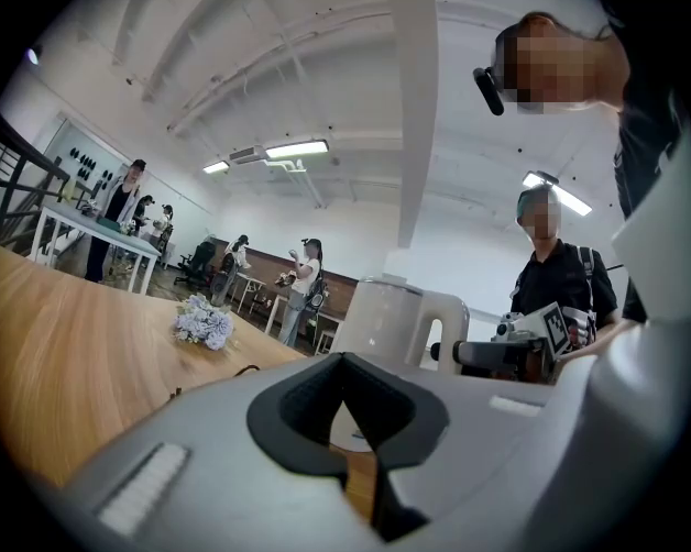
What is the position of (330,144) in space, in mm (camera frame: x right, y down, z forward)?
(-251, -2236, 2370)

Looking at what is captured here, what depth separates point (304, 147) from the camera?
2.122 metres

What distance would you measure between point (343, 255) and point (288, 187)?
2379 millimetres

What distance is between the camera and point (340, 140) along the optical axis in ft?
7.362

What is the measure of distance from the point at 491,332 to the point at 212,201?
8.246m

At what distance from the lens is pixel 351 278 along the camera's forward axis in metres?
3.245

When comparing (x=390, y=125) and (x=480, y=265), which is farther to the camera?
(x=480, y=265)

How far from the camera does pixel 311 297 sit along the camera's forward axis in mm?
1960

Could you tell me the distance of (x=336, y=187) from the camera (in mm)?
3434

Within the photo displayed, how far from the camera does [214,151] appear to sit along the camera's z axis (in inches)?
124.06

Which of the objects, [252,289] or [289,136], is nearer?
[289,136]

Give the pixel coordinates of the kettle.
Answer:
(392, 319)

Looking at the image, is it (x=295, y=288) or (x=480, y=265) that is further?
(x=480, y=265)

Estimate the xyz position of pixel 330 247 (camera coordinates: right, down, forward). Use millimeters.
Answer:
(-317, -600, 3493)

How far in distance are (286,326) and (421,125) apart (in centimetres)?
223.5

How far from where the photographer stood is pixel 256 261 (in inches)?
152.95

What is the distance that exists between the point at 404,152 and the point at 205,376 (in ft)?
5.386

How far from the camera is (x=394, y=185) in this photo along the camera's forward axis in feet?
9.366
